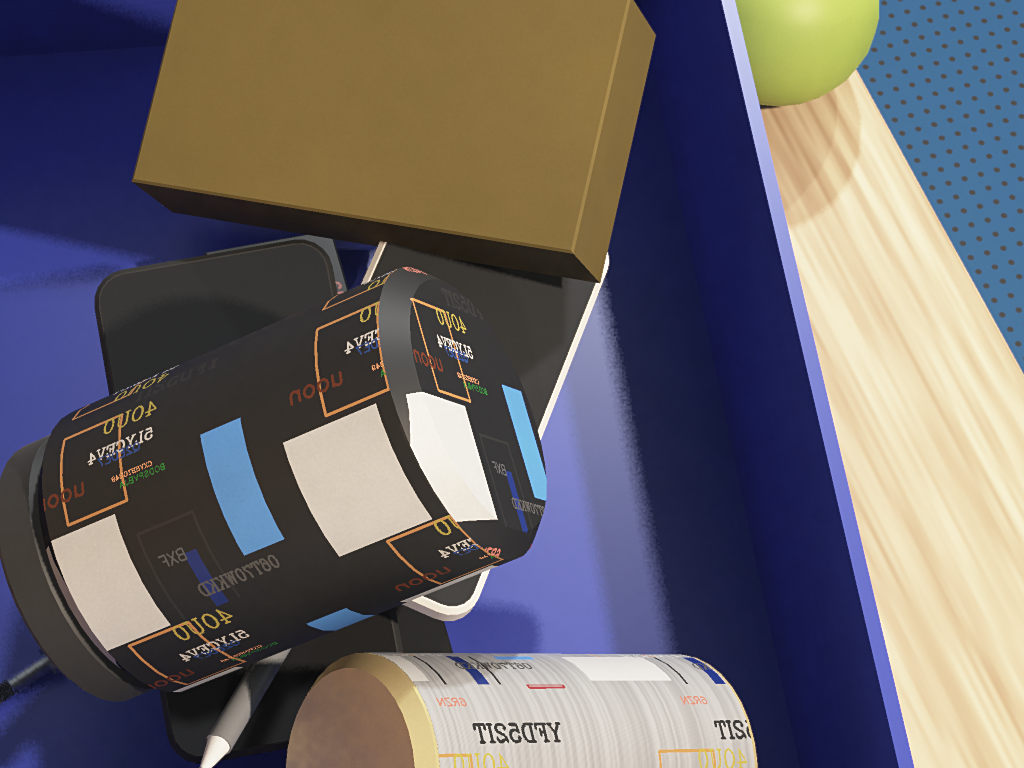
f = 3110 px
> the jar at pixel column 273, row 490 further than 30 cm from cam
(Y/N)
Y
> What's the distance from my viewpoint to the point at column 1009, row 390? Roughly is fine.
108 cm
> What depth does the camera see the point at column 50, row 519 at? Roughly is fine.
84 cm
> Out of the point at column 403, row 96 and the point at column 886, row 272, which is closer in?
The point at column 403, row 96
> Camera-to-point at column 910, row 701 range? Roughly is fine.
101 cm
